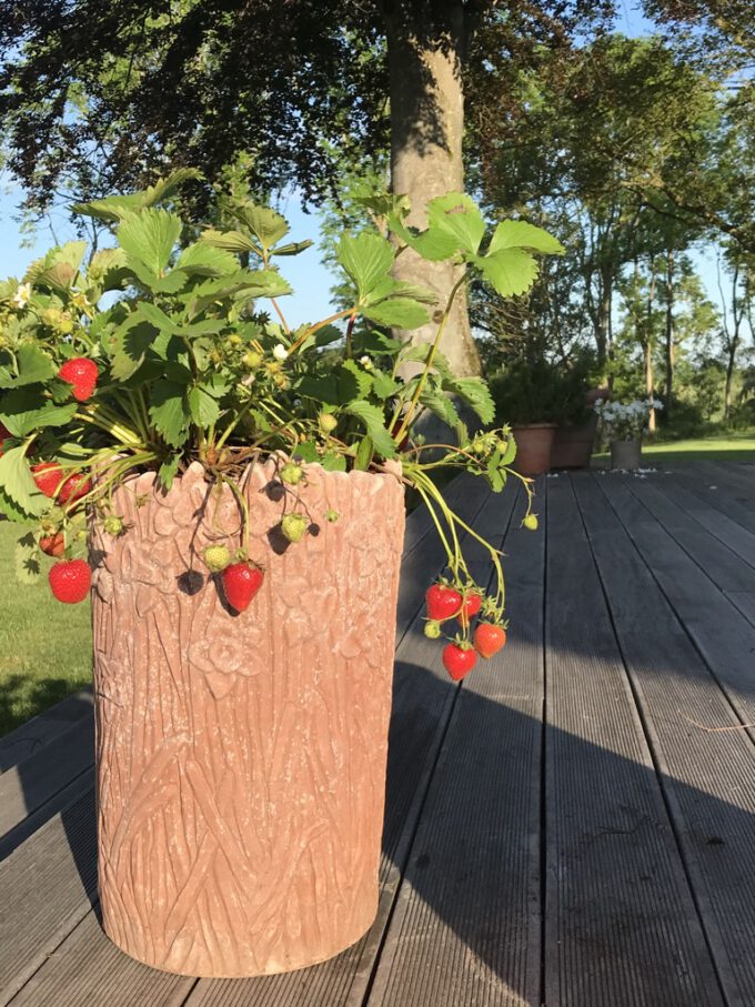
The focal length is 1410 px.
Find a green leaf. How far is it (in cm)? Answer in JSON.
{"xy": [137, 198], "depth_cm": 117.1}
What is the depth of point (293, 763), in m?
1.234
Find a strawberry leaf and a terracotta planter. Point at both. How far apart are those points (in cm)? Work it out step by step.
Strawberry leaf: at (523, 239), depth ≈ 119.5 cm
Terracotta planter: at (243, 724), depth ≈ 122.1 cm
Difference in the image plane ≈ 48.0 cm
Depth difference = 122.1 - 119.5 = 2.6 cm
Total distance = √(difference in the image plane² + depth difference²) = √(48.0² + 2.6²) = 48.1 cm
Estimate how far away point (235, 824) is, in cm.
122.6
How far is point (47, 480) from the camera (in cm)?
122.1
